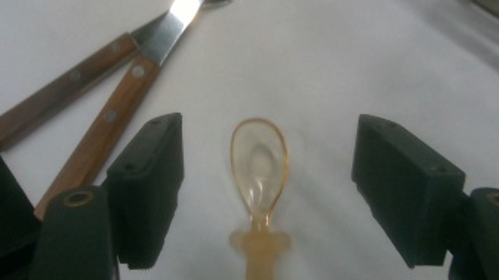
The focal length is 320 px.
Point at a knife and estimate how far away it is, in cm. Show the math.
Location: (86, 162)
Edge pixels: (128, 69), (151, 84)
Apparent span = √((151 − 128)² + (84 − 69)²) = 27 px
True span ≈ 1.4 cm
Distance = focal length × true span ÷ apparent span = 320 × 1.4 ÷ 27 = 16.6 cm
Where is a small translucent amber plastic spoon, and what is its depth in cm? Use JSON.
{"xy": [258, 144], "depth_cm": 16.3}
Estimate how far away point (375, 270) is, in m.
0.140
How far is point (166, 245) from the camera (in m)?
0.156
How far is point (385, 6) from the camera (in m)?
0.174
